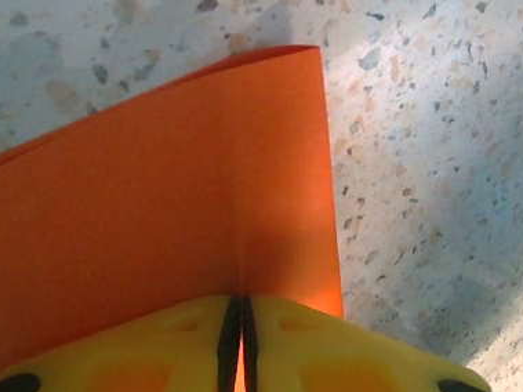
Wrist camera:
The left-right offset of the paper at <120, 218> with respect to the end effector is 0.6 in to the left.
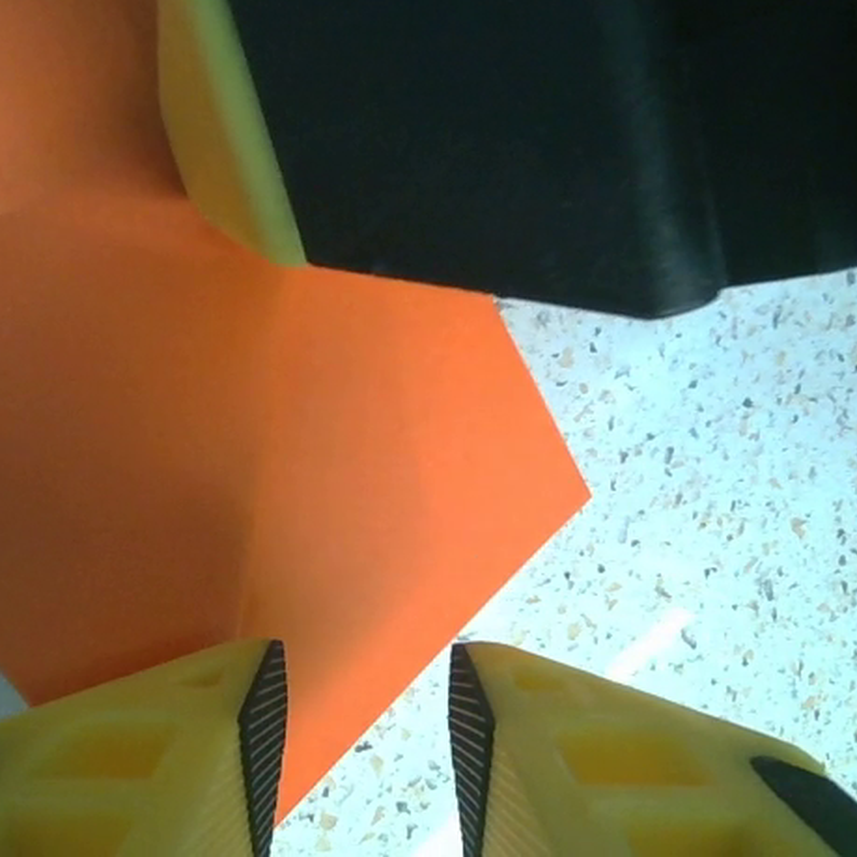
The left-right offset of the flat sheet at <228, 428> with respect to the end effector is 0.8 in to the left.
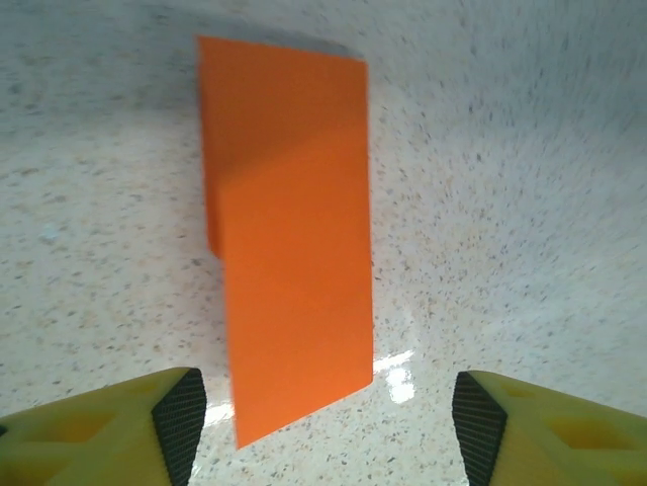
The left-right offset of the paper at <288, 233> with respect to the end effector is 0.8 in to the left.
